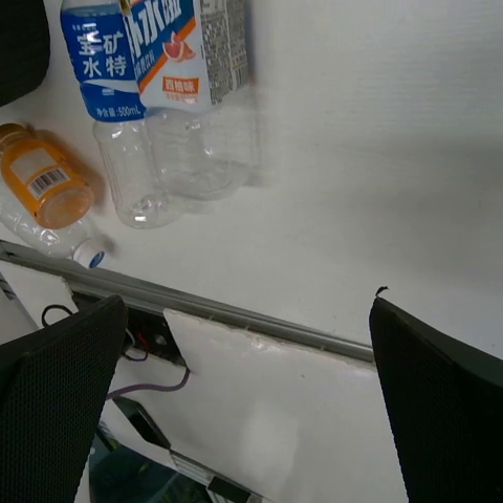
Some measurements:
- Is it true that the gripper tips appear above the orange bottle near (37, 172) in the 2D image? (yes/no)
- no
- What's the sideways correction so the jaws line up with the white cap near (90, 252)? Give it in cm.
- 19.8 cm left
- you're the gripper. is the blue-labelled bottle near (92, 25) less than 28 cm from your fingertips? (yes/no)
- yes
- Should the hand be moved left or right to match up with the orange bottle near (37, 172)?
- left
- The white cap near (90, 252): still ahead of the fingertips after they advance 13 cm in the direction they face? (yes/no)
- yes
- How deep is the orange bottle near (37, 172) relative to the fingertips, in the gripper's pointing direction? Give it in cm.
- 23.3 cm
